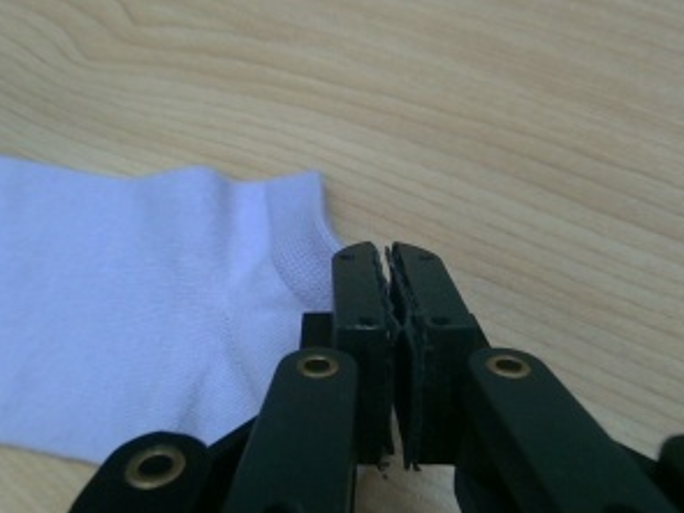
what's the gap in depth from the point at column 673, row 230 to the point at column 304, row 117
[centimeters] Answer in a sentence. The gap is 3.1 cm.
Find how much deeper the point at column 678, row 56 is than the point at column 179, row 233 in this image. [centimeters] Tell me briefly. 2.7 cm, approximately.
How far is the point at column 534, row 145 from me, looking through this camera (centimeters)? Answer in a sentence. It's roughly 15.7 cm from the lens.
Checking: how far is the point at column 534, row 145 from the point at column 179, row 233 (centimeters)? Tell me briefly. Roughly 11.1 cm in a straight line.
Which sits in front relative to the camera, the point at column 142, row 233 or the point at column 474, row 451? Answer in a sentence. The point at column 474, row 451 is the nearer one.
